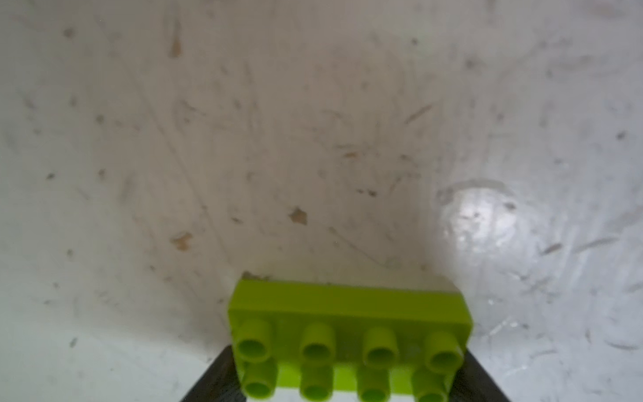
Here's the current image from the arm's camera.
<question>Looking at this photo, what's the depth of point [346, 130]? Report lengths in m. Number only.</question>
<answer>0.063</answer>
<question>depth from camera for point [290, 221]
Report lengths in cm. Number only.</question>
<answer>7.5</answer>
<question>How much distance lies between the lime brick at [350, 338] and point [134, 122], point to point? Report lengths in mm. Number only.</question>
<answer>71</answer>
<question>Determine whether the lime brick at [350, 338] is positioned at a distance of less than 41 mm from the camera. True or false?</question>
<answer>false</answer>
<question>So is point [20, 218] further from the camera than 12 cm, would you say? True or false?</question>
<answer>false</answer>
